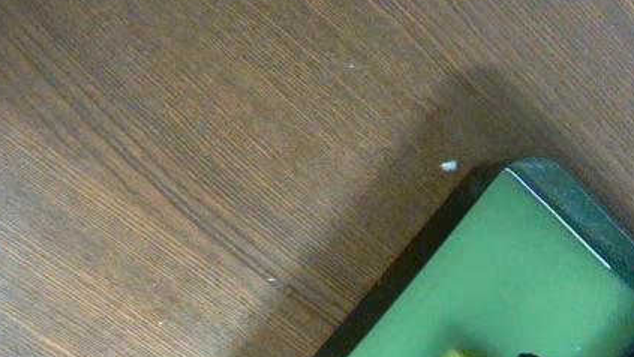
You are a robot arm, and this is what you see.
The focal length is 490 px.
> How do the spot at (612, 305) and the spot at (346, 54) compare, which is closer to the camera?
the spot at (346, 54)
> What's the camera's distance to the spot at (153, 254), in centimetres?
around 27.2 cm
> is the camera less than 20 cm away from the spot at (387, 278)
(Y/N)
N
